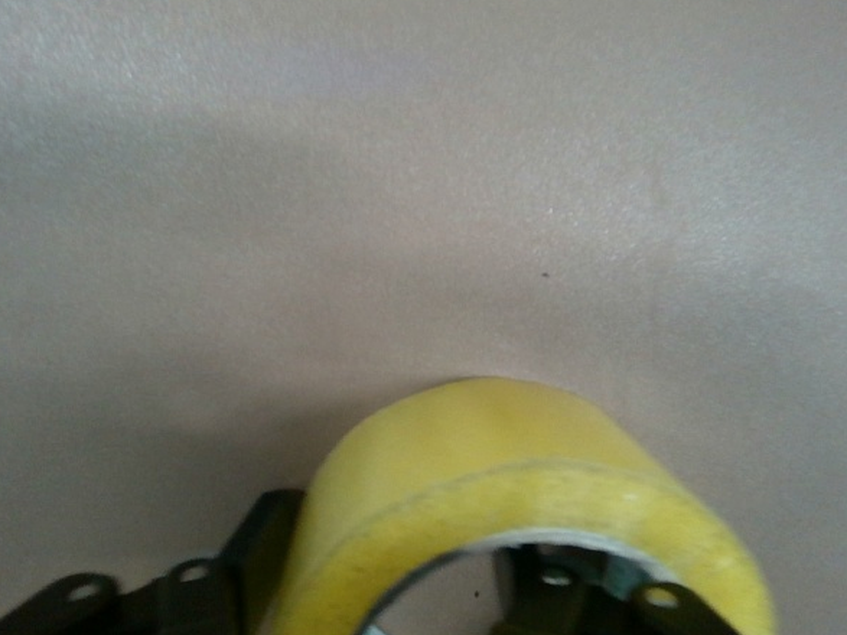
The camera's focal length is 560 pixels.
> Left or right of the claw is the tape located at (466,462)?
Right
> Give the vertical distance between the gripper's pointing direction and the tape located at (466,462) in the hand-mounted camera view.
4.1 centimetres up
